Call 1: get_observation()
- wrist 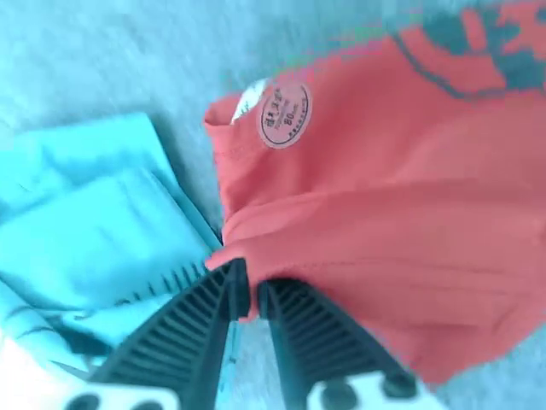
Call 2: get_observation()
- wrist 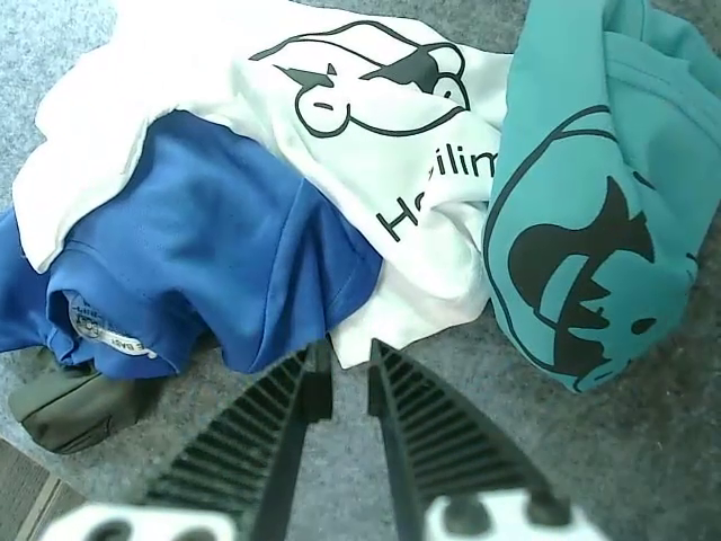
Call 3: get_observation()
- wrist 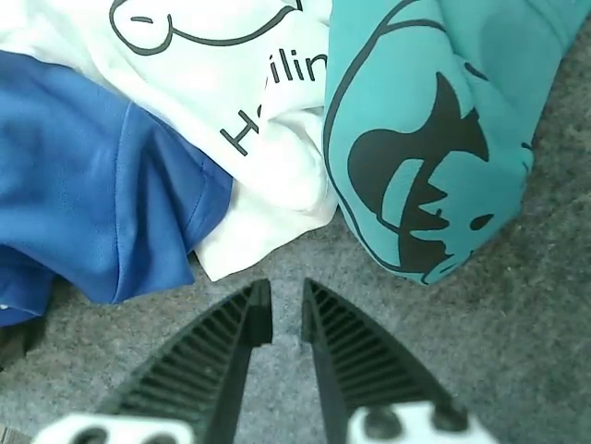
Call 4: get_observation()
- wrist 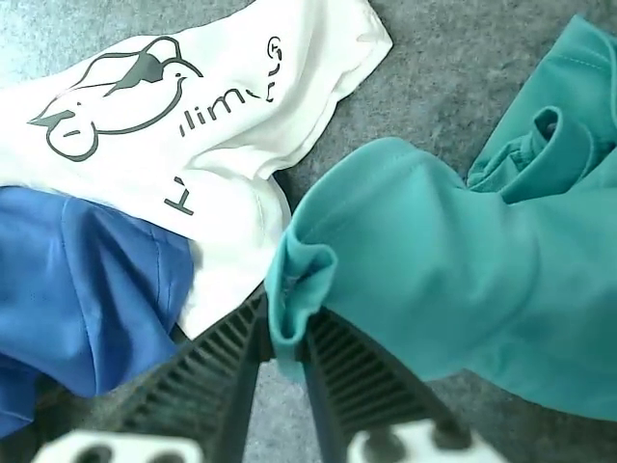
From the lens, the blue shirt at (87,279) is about 0.216 m away.
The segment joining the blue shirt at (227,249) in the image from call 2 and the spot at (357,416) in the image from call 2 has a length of 0.119 m.
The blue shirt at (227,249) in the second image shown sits 0.234 m from the camera.
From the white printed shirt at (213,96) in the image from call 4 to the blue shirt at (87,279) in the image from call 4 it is 0.111 m.
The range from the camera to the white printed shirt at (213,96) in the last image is 0.225 m.
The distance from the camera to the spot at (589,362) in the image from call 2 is 0.215 m.
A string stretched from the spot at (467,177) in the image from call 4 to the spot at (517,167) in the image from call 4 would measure 0.024 m.
